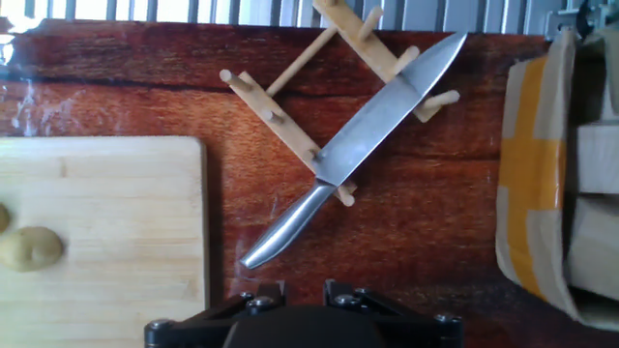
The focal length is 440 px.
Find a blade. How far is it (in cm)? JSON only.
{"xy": [397, 100], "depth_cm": 40.2}
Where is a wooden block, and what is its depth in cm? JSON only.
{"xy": [276, 119], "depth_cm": 41.1}
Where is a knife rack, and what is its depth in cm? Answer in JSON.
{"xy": [355, 29], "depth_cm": 41.3}
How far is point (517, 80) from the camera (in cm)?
40.1
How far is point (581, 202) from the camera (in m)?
0.319
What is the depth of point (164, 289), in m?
0.425
